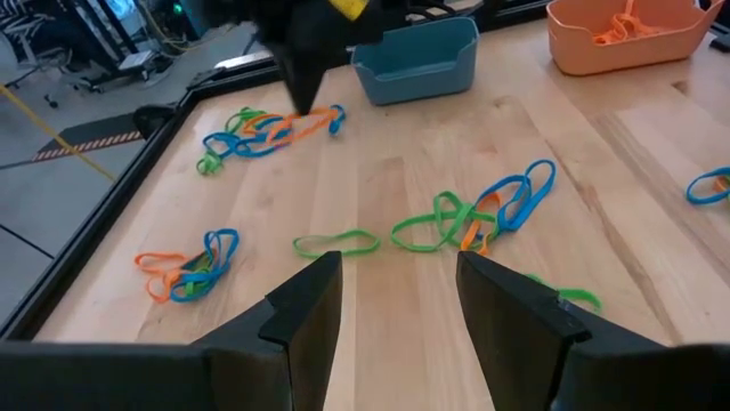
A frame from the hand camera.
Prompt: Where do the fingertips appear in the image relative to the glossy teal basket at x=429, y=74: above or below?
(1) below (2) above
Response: 1

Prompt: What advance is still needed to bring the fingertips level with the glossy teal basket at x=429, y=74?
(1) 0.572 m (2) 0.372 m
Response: 2

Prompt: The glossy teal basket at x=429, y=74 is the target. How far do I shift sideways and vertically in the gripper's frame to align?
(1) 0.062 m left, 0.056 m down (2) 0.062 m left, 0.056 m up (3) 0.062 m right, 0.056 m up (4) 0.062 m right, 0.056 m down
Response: 3

